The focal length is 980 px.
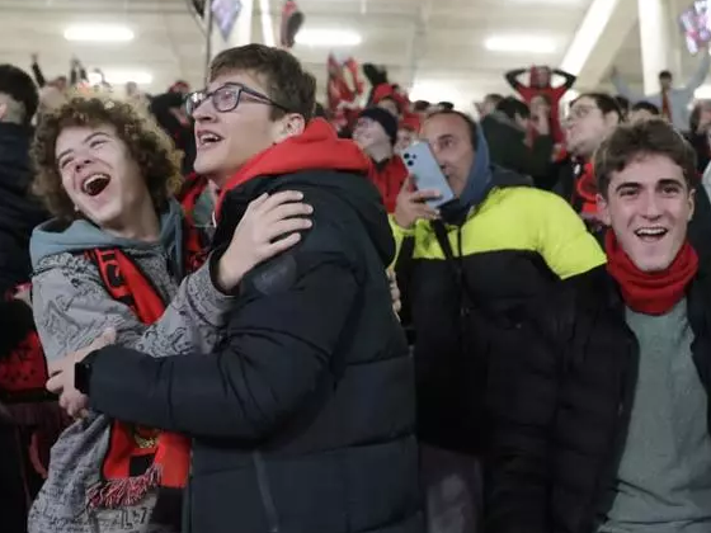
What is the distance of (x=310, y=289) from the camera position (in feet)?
5.66

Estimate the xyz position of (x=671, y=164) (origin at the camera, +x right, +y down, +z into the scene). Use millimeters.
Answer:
(792, -257, 2468)

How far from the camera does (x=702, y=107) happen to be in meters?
7.79

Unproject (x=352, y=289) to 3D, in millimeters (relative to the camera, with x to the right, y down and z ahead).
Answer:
(-6, 42, 1777)

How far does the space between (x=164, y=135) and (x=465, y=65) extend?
16552 millimetres

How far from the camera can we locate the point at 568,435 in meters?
2.31

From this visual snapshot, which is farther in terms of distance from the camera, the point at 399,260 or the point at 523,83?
the point at 523,83

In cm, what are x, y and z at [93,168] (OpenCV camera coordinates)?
(-62, -23, 233)

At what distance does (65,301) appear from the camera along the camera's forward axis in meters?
2.09

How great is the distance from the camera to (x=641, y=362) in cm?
239

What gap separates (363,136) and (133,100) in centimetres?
218

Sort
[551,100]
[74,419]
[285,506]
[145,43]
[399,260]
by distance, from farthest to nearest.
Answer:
1. [145,43]
2. [551,100]
3. [399,260]
4. [74,419]
5. [285,506]

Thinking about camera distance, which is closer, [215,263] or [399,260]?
[215,263]

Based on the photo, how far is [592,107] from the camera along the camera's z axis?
5.43 metres

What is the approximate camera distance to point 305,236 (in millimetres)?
1763

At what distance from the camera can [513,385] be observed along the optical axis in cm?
240

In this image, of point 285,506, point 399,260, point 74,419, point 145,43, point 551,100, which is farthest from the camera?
point 145,43

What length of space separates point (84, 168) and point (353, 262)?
0.88 m

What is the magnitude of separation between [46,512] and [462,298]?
178 cm

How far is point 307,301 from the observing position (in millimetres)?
1715

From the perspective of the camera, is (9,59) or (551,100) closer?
(551,100)

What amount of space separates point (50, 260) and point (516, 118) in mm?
4697

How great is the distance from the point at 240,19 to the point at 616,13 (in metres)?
5.88
